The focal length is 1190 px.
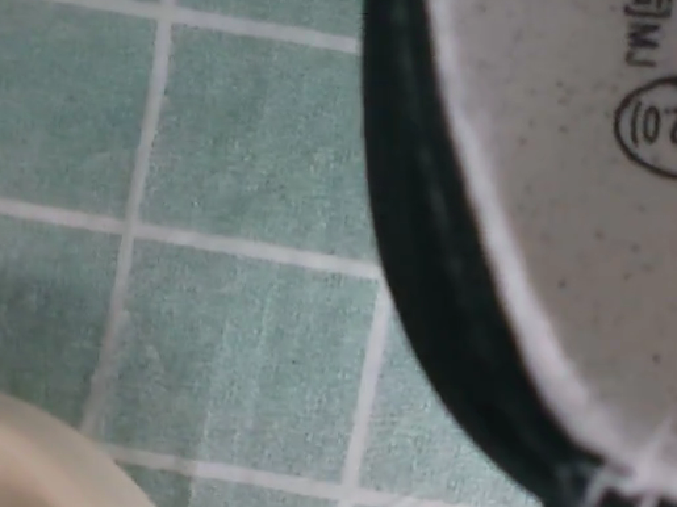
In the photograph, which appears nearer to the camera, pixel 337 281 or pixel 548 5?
pixel 548 5

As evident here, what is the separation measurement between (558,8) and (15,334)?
137 millimetres

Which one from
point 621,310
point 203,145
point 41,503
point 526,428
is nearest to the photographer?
point 526,428

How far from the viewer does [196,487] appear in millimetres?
216

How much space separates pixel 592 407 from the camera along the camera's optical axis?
0.061 metres

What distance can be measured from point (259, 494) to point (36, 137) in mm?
77

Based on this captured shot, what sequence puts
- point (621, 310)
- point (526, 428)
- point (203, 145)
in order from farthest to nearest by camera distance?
point (203, 145), point (621, 310), point (526, 428)

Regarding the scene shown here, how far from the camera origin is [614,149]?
0.120 meters

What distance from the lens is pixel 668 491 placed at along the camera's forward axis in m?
0.058

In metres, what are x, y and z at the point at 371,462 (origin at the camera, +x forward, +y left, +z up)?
(0.212, -0.006, -0.037)

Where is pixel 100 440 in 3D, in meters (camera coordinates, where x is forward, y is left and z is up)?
(0.219, 0.042, -0.033)

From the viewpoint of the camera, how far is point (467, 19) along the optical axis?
4.77 inches

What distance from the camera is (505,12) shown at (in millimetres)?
121

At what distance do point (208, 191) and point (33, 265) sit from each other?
35 mm

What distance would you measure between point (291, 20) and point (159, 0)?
0.080 ft

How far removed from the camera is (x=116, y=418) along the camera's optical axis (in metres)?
0.219

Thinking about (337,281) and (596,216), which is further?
(337,281)

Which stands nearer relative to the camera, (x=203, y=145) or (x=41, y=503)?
(x=41, y=503)

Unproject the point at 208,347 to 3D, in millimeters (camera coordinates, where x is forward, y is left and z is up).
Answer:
(217, 23, -17)

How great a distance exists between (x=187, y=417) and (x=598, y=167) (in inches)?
4.63

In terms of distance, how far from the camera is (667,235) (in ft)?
0.381

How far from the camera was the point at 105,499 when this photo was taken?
0.201m
